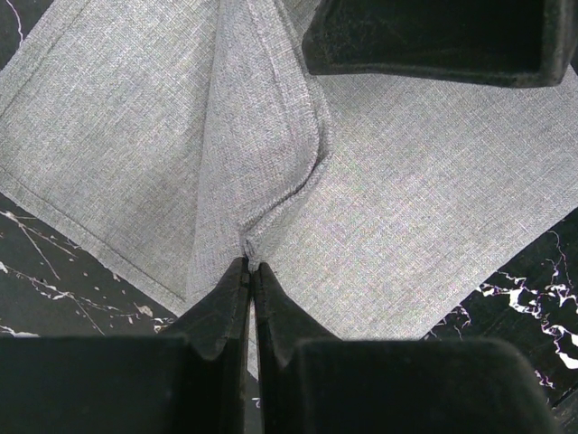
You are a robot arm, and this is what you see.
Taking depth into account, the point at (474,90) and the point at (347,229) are 3.9 inches apart.
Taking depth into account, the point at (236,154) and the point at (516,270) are 8.4 inches apart.
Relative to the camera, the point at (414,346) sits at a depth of 1.3 inches.
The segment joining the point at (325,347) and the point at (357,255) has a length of 8.1 inches.
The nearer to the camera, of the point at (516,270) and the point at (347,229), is the point at (347,229).
